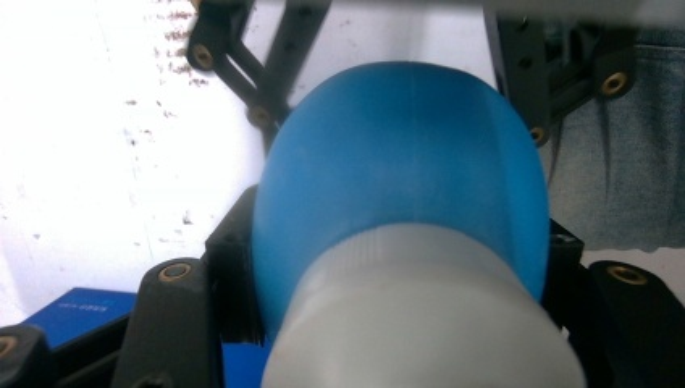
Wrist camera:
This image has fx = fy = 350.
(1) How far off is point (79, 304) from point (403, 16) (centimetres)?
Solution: 35.9 cm
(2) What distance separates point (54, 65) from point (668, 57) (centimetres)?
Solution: 48.4 cm
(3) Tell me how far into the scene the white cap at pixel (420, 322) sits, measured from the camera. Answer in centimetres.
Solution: 5.1 cm
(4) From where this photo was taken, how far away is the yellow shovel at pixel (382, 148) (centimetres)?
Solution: Yellow shovel not found
